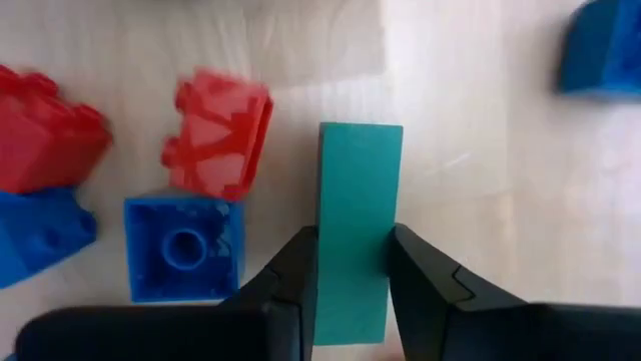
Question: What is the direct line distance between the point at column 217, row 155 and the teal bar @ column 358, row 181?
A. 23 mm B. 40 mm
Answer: B

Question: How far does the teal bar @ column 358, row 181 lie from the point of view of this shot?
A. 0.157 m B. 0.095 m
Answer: B

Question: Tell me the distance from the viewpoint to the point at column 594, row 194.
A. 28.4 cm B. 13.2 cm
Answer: B

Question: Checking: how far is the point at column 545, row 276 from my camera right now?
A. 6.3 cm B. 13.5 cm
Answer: B

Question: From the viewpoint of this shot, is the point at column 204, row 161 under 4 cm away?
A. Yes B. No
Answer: B

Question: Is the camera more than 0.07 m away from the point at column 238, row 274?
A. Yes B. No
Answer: A

